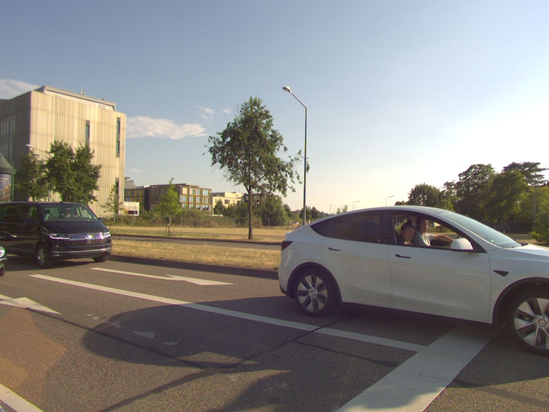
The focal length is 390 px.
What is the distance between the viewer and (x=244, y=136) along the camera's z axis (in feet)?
92.2

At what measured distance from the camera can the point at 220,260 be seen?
1119cm

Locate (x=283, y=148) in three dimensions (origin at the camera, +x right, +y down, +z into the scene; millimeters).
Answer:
(789, -4461, 31207)

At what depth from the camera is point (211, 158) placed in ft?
103

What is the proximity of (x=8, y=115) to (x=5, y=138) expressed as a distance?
4243mm

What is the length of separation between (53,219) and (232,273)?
6.05m

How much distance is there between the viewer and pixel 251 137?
2874cm

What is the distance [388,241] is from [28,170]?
59343mm

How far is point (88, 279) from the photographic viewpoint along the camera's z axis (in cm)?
914

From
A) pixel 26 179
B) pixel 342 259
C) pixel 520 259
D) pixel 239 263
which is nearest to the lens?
pixel 520 259

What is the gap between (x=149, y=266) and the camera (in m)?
11.4

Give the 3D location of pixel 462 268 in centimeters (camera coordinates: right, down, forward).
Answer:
(217, 70, 435)

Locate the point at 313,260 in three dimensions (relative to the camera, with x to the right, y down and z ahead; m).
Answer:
(0.57, 0.77, 5.65)

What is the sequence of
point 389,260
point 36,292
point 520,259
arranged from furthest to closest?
point 36,292, point 389,260, point 520,259

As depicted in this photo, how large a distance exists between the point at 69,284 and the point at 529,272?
8407mm

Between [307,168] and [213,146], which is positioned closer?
[307,168]

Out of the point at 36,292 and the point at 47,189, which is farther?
the point at 47,189

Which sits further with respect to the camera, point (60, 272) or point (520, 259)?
point (60, 272)

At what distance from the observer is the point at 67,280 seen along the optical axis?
29.2 feet

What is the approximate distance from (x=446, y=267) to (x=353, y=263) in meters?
1.22

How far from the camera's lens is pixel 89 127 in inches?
3205

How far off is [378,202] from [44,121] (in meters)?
83.2

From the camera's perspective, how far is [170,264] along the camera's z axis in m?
11.6
